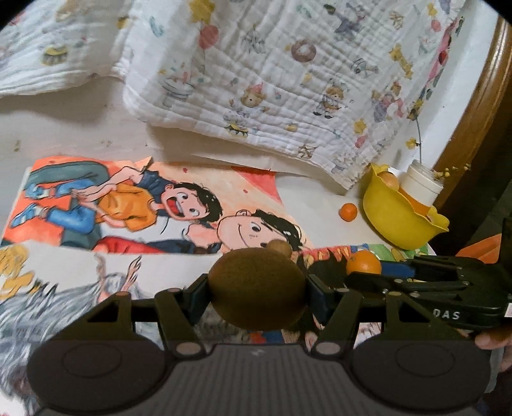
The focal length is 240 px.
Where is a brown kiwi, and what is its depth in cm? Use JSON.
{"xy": [256, 288], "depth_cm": 13.1}
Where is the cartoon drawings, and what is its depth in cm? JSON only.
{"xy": [134, 204], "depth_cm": 24.8}
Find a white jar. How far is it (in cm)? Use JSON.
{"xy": [422, 187], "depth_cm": 36.6}
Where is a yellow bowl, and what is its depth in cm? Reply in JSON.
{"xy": [388, 218], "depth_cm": 39.8}
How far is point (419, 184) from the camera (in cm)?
36.9
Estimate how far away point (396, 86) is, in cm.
31.0
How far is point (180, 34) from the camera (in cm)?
15.3
